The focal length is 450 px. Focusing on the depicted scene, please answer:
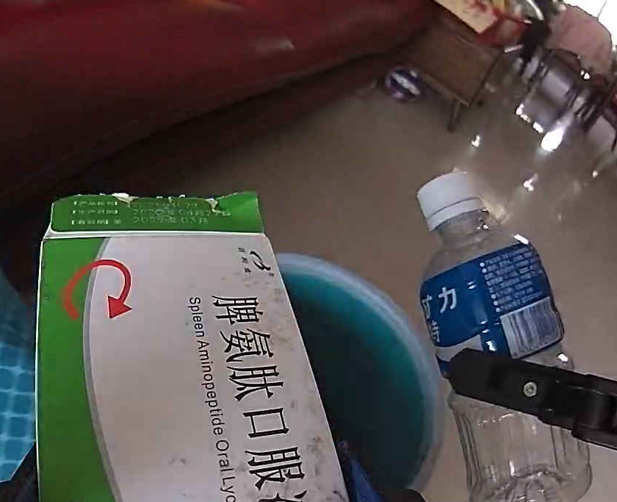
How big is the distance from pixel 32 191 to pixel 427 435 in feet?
1.68

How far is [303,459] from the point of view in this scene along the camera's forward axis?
0.331 ft

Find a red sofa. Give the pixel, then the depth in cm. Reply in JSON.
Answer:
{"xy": [62, 38], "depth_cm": 54.2}

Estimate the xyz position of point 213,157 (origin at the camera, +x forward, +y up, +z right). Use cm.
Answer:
(89.7, 19.3, -18.6)

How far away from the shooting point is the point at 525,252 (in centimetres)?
18.4

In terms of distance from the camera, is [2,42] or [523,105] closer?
[2,42]

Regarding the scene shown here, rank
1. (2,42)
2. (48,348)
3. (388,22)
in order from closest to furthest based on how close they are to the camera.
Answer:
(48,348) → (2,42) → (388,22)

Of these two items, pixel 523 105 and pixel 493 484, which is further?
pixel 523 105

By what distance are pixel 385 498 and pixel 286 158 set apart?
1.19 meters

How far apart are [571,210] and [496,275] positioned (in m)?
2.13

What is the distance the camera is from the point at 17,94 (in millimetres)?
448

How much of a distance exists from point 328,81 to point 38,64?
2.535 ft

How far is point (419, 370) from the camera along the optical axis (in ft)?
1.23

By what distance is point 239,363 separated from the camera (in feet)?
0.37

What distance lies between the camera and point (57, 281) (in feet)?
0.36

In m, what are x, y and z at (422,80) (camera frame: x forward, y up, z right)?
(1.805, 0.729, 0.515)

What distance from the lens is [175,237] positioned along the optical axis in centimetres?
13.6

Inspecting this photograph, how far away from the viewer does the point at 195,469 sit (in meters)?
0.09
